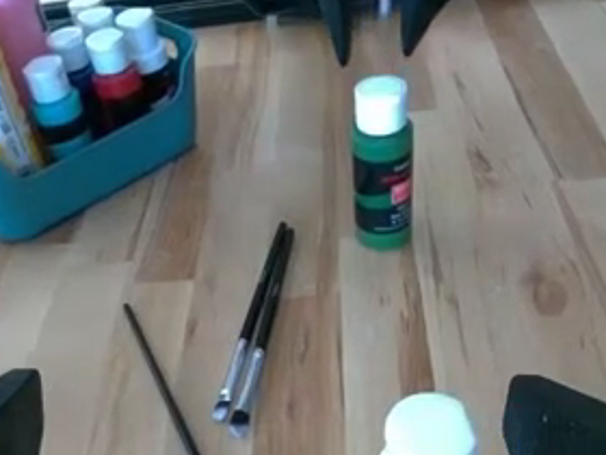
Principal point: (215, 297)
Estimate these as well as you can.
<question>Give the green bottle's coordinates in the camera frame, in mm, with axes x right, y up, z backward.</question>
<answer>(86, 105, -361)</answer>
